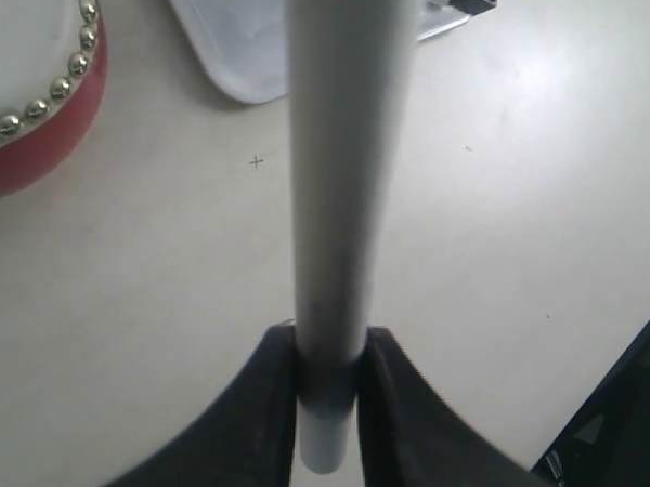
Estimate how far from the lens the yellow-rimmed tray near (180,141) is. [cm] not in frame
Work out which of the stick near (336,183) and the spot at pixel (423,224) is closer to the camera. stick near (336,183)
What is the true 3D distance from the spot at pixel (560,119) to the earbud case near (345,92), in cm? not in this picture
